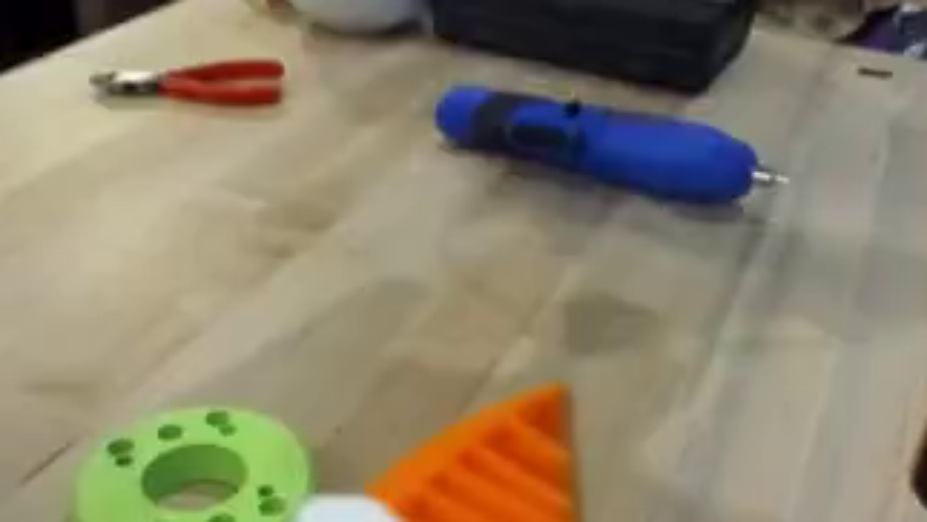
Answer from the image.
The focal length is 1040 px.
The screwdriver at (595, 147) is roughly 4.5 centimetres across.
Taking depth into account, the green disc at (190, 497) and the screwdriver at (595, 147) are 34.6 centimetres apart.
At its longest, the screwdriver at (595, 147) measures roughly 21.3 centimetres.
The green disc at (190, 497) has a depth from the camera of 40.2 centimetres.
